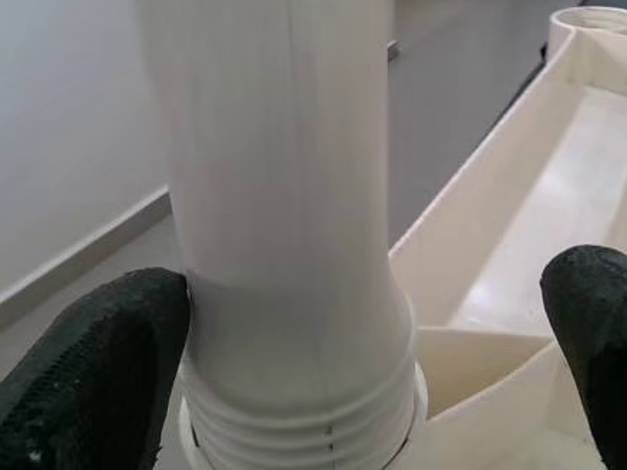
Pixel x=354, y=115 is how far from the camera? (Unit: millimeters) Maybe 77 millimetres.
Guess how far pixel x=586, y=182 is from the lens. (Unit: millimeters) Maybe 268 millimetres.
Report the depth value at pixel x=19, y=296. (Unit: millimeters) Maybe 1084 millimetres.
